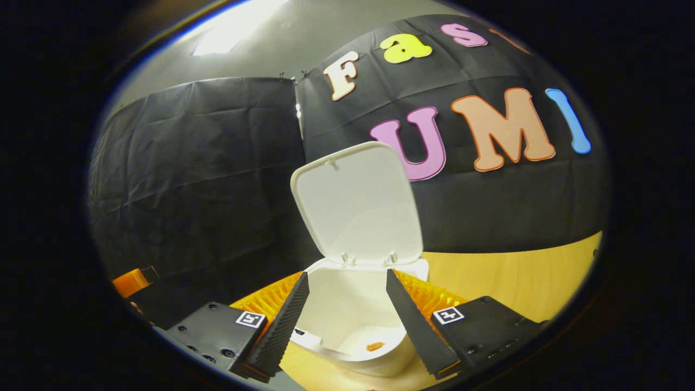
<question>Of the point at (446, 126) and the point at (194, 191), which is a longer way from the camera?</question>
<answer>The point at (194, 191)</answer>
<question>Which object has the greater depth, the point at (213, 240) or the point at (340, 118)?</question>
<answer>The point at (340, 118)</answer>
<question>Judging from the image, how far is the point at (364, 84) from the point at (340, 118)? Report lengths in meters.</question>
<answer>0.25 m</answer>
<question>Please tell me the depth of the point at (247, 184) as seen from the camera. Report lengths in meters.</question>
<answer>0.80 m</answer>
